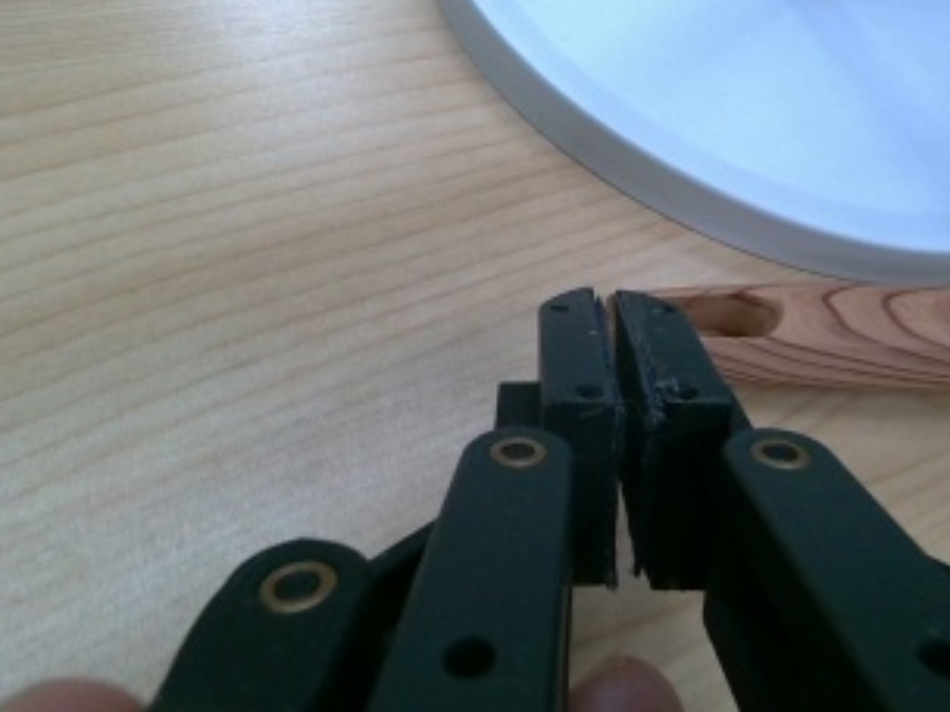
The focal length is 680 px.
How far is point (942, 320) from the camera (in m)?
0.125
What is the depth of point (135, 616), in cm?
8.9
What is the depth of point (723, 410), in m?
0.075
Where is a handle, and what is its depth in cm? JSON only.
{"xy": [842, 335], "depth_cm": 12.2}
